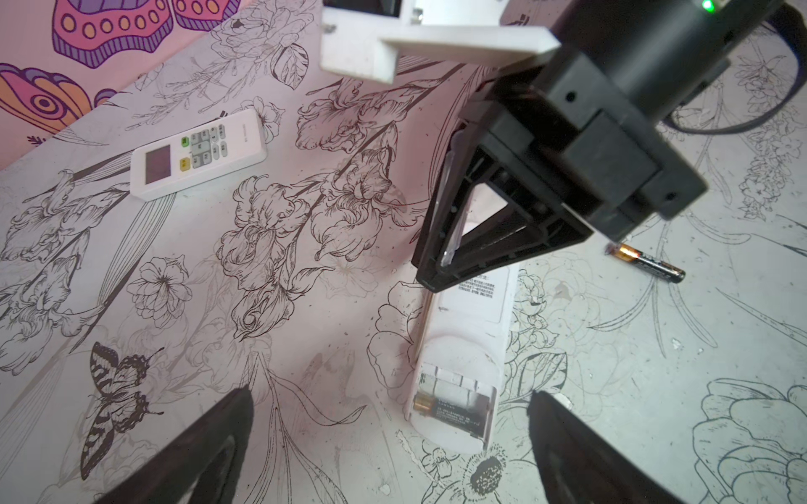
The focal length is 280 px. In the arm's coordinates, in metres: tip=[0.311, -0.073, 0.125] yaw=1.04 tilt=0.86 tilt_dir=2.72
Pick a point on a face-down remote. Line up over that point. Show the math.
Face-down remote: at (462, 349)
Going straight down, the gripper lands at: (406, 388)
Gap right in the picture ≈ 0.040 m
Gap up in the picture ≈ 0.023 m
Picture right, in the arm's axes = (cos(yaw), sin(yaw)) = (cos(1.04), sin(1.04)) = (0.506, 0.862)
Picture up, in the arm's axes = (-sin(yaw), cos(yaw)) = (-0.862, 0.506)
Move = gap right × picture right + gap up × picture up = 0.040 × (0.506, 0.862) + 0.023 × (-0.862, 0.506) = (0.000, 0.046) m
Target = tip + move = (0.311, -0.073) + (0.000, 0.046) = (0.311, -0.027) m
Distance to move = √(0.000² + 0.046²) = 0.046 m
Lined up to begin with (within 0.02 m)? 0.046 ≥ 0.02, so no
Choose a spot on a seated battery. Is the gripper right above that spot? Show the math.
Seated battery: at (445, 408)
Going straight down, the gripper lands at: (406, 388)
Gap right in the picture ≈ 0.026 m
Gap up in the picture ≈ -0.010 m
Picture right, in the arm's axes = (cos(yaw), sin(yaw)) = (cos(1.04), sin(1.04)) = (0.506, 0.862)
Picture up, in the arm's axes = (-sin(yaw), cos(yaw)) = (-0.862, 0.506)
Move = gap right × picture right + gap up × picture up = 0.026 × (0.506, 0.862) + (-0.010) × (-0.862, 0.506) = (0.022, 0.017) m
Target = tip + move = (0.311, -0.073) + (0.022, 0.017) = (0.333, -0.056) m
Distance to move = √(0.022² + 0.017²) = 0.028 m
Lined up (within 0.02 m)? 0.028 ≥ 0.02, so no
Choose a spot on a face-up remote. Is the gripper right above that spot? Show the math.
Face-up remote: at (199, 153)
Going straight down, the gripper lands at: (406, 388)
Gap right in the picture ≈ -0.191 m
Gap up in the picture ≈ 0.193 m
Picture right, in the arm's axes = (cos(yaw), sin(yaw)) = (cos(1.04), sin(1.04)) = (0.506, 0.862)
Picture up, in the arm's axes = (-sin(yaw), cos(yaw)) = (-0.862, 0.506)
Move = gap right × picture right + gap up × picture up = -0.191 × (0.506, 0.862) + 0.193 × (-0.862, 0.506) = (-0.263, -0.067) m
Target = tip + move = (0.311, -0.073) + (-0.263, -0.067) = (0.048, -0.140) m
Distance to move = √((-0.263)² + (-0.067)²) = 0.271 m
Lined up (within 0.02 m)? 0.271 ≥ 0.02, so no
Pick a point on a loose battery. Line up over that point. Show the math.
Loose battery: at (646, 262)
Going straight down, the gripper lands at: (406, 388)
Gap right in the picture ≈ 0.176 m
Gap up in the picture ≈ 0.077 m
Picture right, in the arm's axes = (cos(yaw), sin(yaw)) = (cos(1.04), sin(1.04)) = (0.506, 0.862)
Picture up, in the arm's axes = (-sin(yaw), cos(yaw)) = (-0.862, 0.506)
Move = gap right × picture right + gap up × picture up = 0.176 × (0.506, 0.862) + 0.077 × (-0.862, 0.506) = (0.023, 0.191) m
Target = tip + move = (0.311, -0.073) + (0.023, 0.191) = (0.334, 0.118) m
Distance to move = √(0.023² + 0.191²) = 0.192 m
Lined up to begin with (within 0.02 m)? 0.192 ≥ 0.02, so no
